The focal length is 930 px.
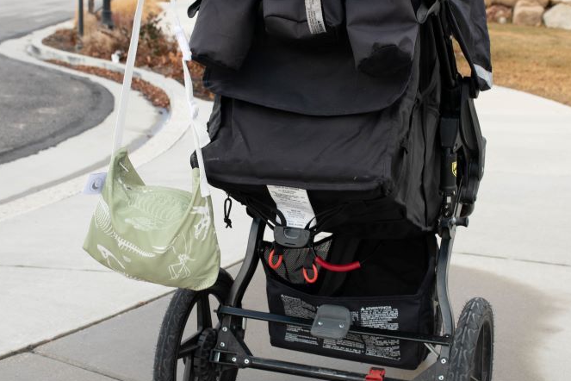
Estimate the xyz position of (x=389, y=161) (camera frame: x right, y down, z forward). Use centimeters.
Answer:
(29, -8, 256)

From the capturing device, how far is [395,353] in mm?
3111

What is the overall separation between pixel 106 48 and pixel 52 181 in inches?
315

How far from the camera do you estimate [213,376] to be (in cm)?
321

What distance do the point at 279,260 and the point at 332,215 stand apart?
1.71 ft

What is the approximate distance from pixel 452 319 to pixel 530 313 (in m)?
1.70

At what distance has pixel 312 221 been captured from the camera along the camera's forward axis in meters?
2.81

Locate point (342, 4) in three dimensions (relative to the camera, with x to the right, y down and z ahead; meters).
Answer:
(0.16, -0.52, 2.64)

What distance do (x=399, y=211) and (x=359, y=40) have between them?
1.72 feet

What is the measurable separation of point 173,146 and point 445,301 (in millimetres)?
5329

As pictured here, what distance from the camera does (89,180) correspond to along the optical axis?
2893 millimetres

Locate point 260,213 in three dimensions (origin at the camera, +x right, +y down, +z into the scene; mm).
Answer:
(-81, 74, 3023)

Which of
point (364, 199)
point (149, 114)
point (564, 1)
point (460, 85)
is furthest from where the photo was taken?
point (564, 1)

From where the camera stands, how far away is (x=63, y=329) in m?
4.11

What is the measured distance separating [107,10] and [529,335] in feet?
43.4

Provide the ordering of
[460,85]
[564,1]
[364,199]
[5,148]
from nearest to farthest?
[364,199] → [460,85] → [5,148] → [564,1]

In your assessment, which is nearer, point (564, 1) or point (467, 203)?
point (467, 203)

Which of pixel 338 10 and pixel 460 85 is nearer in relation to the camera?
pixel 338 10

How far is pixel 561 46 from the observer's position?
17.4m

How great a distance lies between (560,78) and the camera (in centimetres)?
1339

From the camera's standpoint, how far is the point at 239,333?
3.16 m

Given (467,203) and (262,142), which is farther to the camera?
(467,203)

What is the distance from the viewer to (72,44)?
1621cm
